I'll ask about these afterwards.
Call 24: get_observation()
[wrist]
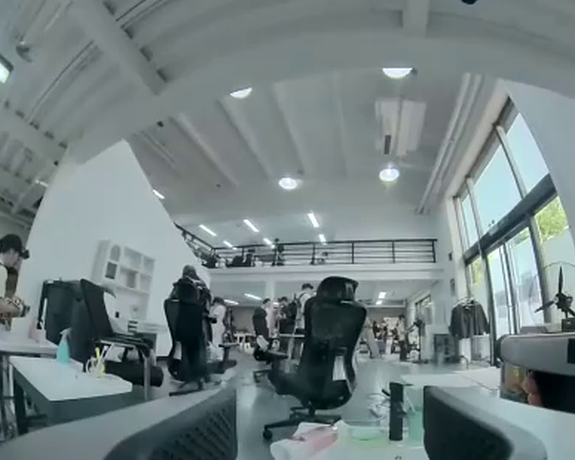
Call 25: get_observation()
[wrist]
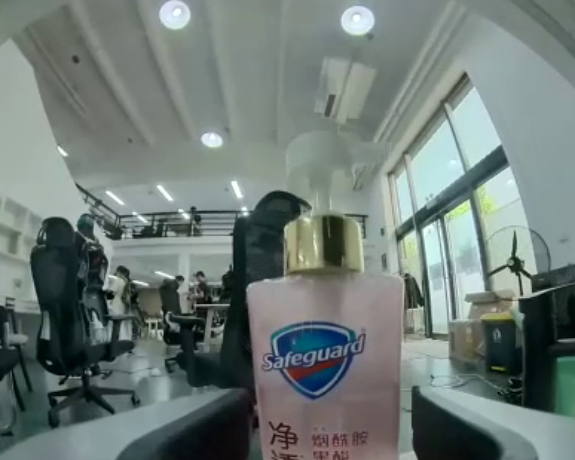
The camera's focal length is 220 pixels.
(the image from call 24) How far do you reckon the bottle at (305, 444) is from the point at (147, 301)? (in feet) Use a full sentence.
In the real scene, the bottle at (305, 444) and the point at (147, 301) are separated by 14.1 feet, point to point.
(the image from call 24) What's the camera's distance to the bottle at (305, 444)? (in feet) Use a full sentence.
The estimated depth of the bottle at (305, 444) from the camera is 1.3 feet.
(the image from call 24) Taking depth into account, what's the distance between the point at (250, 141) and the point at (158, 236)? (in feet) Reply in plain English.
Straight-line distance, the point at (250, 141) to the point at (158, 236): 12.0 feet.
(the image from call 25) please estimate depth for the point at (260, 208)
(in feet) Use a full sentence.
Relative to the camera, the point at (260, 208) sits at a depth of 3.2 feet.
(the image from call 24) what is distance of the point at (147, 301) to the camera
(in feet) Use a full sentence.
The camera sees the point at (147, 301) at a depth of 12.4 feet.
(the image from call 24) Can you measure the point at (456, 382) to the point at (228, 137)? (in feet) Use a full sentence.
The straight-line distance between the point at (456, 382) and the point at (228, 137) is 25.0 feet.
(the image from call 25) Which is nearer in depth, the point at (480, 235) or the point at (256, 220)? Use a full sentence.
The point at (480, 235) and the point at (256, 220) differ in depth, and the closer of them is the point at (256, 220).
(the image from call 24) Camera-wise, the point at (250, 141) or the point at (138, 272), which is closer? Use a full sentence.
Between the point at (138, 272) and the point at (250, 141), the nearer to the camera turns out to be the point at (138, 272).
